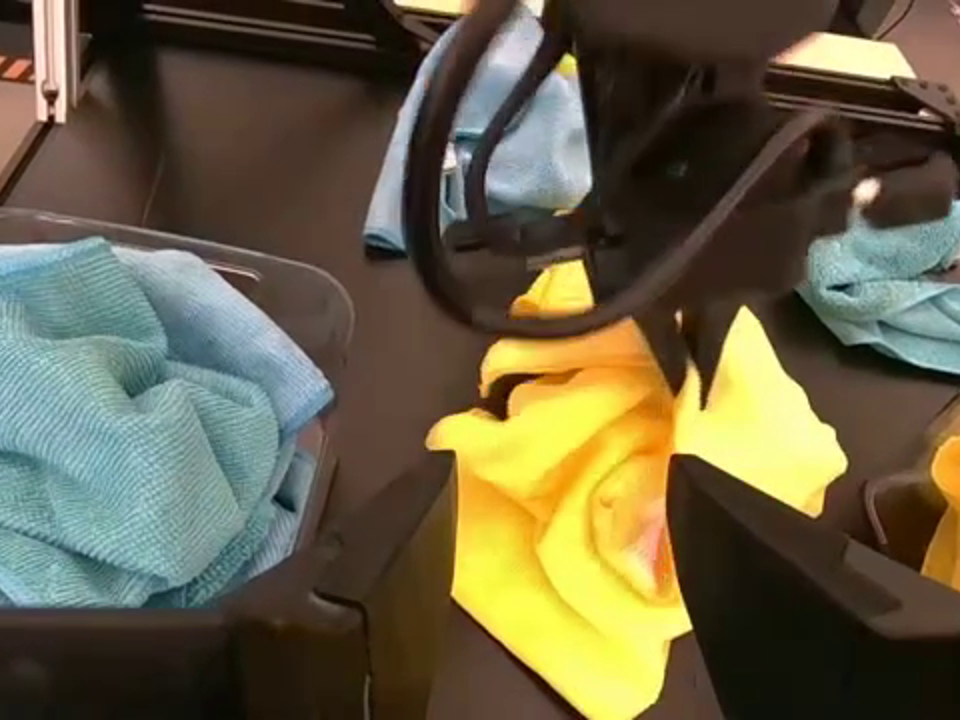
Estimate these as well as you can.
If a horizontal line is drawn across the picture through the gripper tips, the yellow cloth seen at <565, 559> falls below it.
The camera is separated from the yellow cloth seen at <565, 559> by 29 cm.
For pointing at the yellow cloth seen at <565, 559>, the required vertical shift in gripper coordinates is down.
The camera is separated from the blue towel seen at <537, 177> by 41 cm.
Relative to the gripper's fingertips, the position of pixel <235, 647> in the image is lower.
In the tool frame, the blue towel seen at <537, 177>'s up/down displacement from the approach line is 2 cm up.
